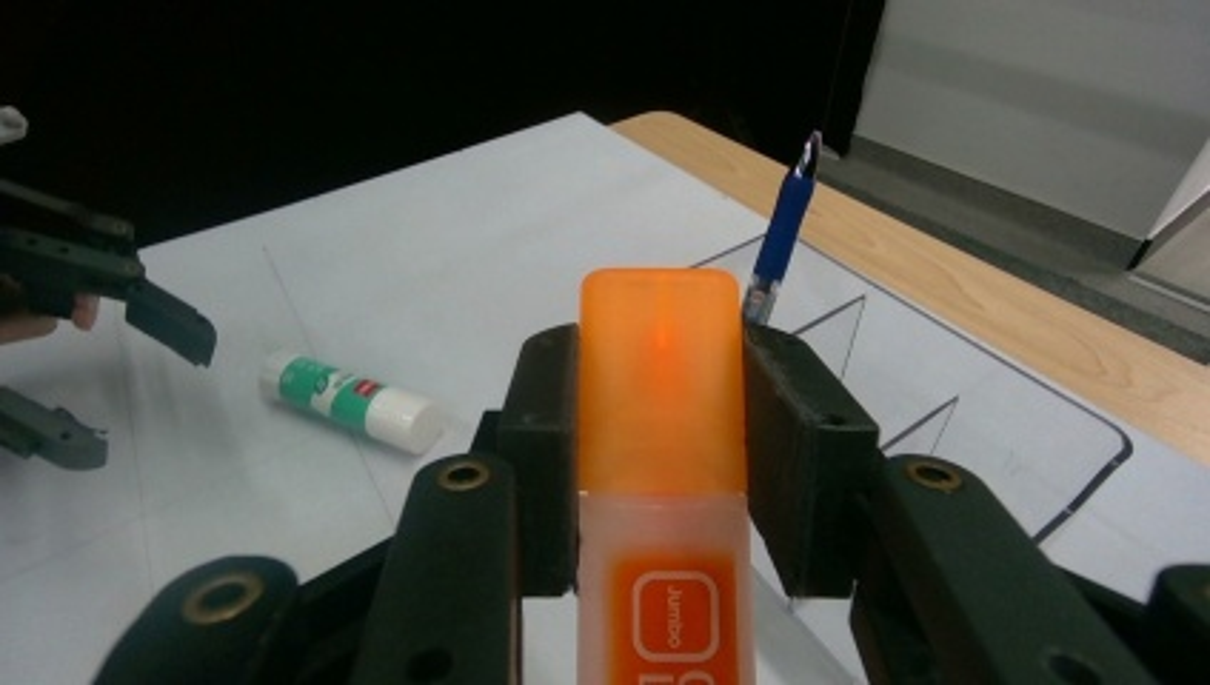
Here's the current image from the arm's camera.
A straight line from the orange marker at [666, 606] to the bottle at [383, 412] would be 0.237 m long.
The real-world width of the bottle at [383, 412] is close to 0.022 m.
